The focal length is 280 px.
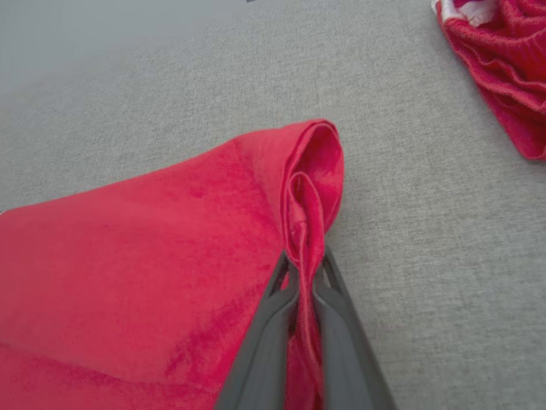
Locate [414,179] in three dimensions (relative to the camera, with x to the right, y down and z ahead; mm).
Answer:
(63, -11, 120)

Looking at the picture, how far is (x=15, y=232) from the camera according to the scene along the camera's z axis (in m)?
0.179

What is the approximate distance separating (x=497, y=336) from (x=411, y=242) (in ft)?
0.138

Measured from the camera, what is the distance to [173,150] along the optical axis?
0.184 m

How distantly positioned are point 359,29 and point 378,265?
6.70 inches

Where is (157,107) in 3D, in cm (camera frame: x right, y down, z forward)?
(-8.7, -7.4, 22.0)

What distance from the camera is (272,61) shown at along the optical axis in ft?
0.659

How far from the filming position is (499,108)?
0.120 m

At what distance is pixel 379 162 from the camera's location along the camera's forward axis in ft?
0.426

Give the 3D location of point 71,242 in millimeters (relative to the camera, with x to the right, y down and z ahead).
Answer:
(-109, 21, 162)

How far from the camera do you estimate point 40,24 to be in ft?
1.857

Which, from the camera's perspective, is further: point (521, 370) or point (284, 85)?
point (284, 85)

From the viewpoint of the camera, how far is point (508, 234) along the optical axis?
0.322 feet

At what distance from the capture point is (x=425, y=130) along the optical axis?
13.0cm

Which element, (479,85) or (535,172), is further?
(479,85)

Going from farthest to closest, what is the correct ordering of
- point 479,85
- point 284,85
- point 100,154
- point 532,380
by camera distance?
1. point 100,154
2. point 284,85
3. point 479,85
4. point 532,380

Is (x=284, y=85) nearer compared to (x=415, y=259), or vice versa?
(x=415, y=259)

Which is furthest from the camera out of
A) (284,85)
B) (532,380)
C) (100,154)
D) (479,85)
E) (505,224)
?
(100,154)

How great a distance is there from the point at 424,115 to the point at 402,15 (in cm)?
10.2

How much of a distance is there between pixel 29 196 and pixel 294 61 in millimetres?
218

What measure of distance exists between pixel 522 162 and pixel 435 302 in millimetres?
73

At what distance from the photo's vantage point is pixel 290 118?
6.41 inches

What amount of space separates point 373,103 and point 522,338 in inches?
4.84
